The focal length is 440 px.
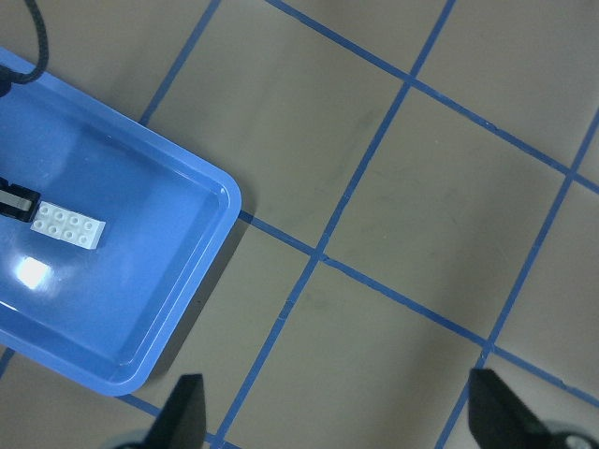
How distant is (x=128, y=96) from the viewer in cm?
49.1

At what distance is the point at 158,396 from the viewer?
0.484 metres

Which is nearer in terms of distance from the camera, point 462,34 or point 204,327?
point 204,327

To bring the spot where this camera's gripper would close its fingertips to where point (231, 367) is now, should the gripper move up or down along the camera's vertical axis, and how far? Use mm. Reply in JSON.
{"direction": "down", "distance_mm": 104}

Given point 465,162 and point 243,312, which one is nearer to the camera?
point 243,312

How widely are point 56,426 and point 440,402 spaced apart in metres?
0.435

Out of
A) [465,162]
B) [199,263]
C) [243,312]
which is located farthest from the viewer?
[465,162]

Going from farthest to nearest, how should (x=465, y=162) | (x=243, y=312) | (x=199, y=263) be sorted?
1. (x=465, y=162)
2. (x=243, y=312)
3. (x=199, y=263)

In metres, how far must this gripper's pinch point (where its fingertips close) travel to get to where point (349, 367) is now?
0.367

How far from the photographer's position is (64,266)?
477mm

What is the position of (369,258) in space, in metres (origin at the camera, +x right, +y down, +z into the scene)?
(0.080, 0.040, 0.514)

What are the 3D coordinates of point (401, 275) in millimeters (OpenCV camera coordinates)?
(119, 61, 518)

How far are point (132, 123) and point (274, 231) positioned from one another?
7.57 inches

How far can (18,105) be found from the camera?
0.477 metres

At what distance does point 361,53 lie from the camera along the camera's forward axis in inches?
20.49

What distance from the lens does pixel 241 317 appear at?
1.629 feet

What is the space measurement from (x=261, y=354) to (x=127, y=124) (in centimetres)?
29.1

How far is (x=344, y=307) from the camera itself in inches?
20.05

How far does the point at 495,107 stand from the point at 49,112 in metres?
0.521

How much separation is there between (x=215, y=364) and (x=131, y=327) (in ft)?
0.334

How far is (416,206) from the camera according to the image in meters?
0.522

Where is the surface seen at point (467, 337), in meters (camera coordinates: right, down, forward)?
(0.200, 0.136, 0.524)

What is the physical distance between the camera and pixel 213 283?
1.622 feet

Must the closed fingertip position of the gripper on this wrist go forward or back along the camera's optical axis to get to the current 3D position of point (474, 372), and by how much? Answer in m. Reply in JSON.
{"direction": "back", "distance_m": 0.020}

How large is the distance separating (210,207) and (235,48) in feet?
0.614

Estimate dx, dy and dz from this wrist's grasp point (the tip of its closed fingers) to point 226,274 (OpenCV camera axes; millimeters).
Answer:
(-98, -1, 336)
